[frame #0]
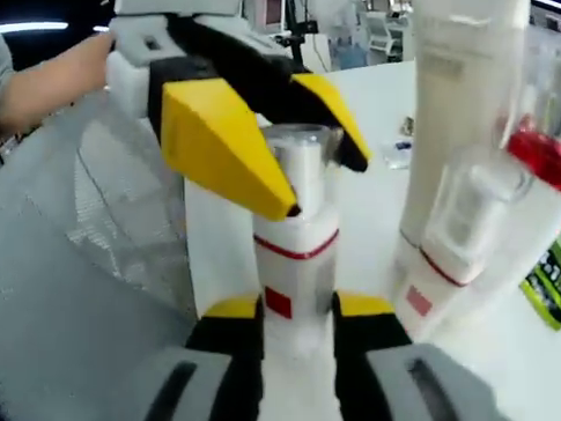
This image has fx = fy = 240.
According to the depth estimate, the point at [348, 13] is 114 inches from the camera.
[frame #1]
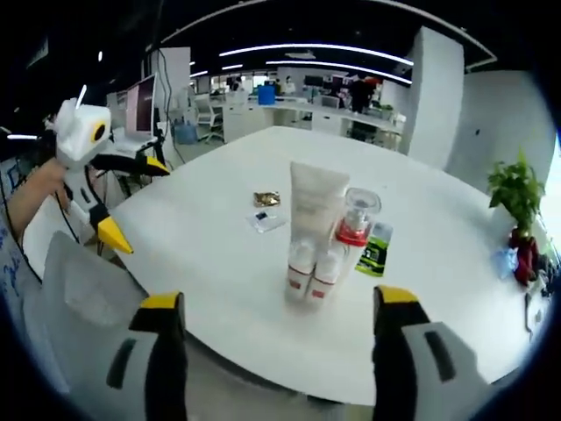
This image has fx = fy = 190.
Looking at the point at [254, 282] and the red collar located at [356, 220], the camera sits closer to the red collar located at [356, 220].
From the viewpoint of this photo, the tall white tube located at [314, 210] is 7 inches away.
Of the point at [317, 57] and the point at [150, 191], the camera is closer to the point at [150, 191].
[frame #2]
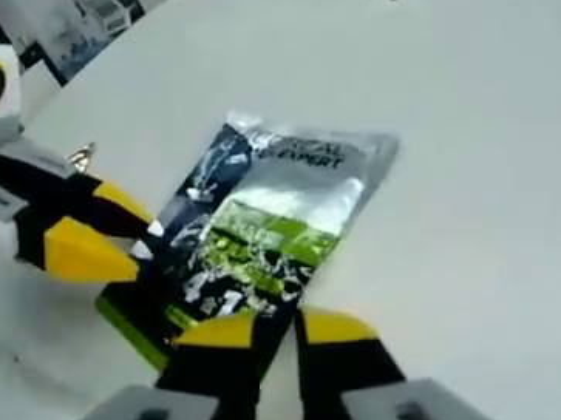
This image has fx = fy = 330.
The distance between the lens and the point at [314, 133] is 7 inches.
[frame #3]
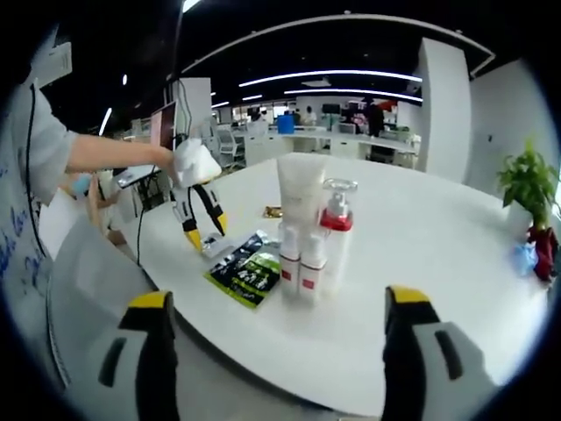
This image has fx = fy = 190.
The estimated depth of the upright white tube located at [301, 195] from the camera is 8 inches.
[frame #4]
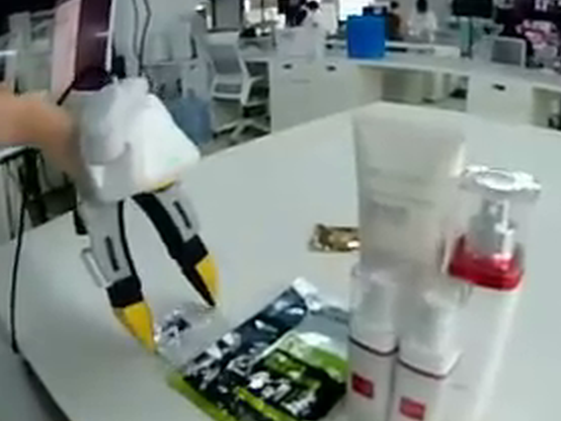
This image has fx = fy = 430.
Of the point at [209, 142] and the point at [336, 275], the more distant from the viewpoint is the point at [209, 142].
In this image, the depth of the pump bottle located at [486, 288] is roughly 7 inches.
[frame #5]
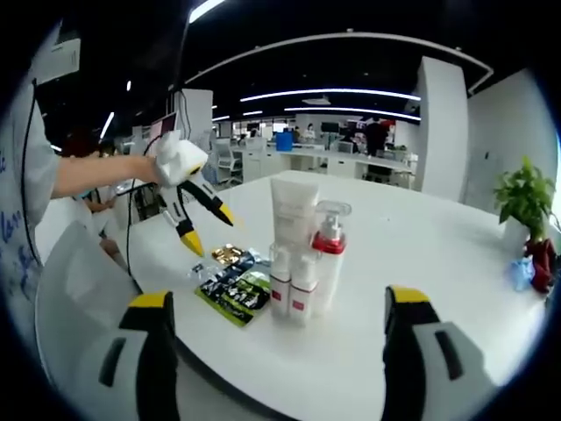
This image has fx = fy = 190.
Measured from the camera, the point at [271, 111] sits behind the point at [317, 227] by 196 inches.
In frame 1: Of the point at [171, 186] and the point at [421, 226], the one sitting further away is the point at [171, 186].
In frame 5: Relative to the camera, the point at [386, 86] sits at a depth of 121 inches.
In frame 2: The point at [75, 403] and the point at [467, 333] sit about 8 inches from each other.
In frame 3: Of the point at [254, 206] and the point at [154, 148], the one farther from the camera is the point at [254, 206].
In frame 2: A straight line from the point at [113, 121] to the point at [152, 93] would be 2 inches long.
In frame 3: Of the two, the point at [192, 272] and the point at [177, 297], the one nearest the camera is the point at [177, 297].
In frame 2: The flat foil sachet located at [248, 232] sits 6 inches from the camera.
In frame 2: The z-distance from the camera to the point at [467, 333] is 4 inches.
